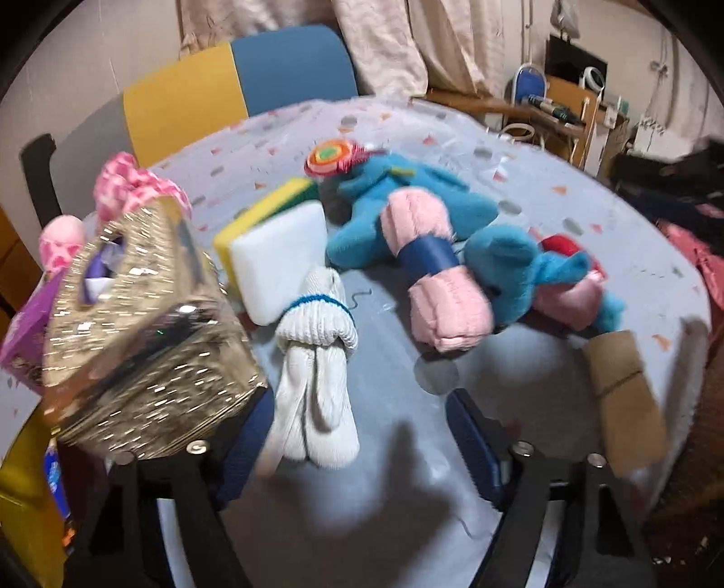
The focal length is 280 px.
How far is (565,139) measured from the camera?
1160mm

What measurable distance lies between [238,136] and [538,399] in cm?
74.4

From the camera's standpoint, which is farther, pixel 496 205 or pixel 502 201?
pixel 502 201

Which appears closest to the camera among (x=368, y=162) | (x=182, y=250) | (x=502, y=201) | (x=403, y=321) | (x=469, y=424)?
(x=469, y=424)

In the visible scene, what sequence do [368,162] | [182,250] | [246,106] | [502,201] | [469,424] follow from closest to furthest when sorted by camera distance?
[469,424] < [182,250] < [368,162] < [502,201] < [246,106]

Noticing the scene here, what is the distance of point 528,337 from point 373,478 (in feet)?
0.486

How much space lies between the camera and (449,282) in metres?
0.174

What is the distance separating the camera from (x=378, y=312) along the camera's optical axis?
209 mm

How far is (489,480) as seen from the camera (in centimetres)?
6.4

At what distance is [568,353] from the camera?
168 millimetres

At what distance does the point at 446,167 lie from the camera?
1.175 feet

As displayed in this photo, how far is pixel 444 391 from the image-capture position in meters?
0.165

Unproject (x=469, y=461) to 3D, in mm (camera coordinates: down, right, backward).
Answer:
(50, 38, -81)

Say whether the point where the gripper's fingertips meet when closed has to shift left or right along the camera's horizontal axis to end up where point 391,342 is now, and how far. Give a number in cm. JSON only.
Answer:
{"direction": "right", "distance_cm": 2.3}

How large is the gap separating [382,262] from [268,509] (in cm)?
21.1

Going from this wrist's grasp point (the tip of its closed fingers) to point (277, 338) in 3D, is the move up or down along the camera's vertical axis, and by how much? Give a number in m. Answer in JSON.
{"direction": "up", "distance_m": 0.022}

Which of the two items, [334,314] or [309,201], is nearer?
[334,314]

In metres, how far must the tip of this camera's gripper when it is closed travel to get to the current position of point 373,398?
0.041

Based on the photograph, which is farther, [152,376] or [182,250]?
[182,250]

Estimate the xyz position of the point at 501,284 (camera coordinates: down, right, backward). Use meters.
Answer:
(-0.021, 0.092, -0.163)

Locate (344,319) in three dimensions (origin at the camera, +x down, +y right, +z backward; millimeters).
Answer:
(2, -9, -157)

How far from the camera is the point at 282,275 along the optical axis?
0.173m

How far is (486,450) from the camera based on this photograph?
71 millimetres

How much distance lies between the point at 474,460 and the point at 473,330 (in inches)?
3.94

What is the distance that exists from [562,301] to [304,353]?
0.177 m

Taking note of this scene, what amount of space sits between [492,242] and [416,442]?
0.127 metres

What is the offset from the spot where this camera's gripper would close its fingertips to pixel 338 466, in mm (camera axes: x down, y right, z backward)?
(49, -12, -10)
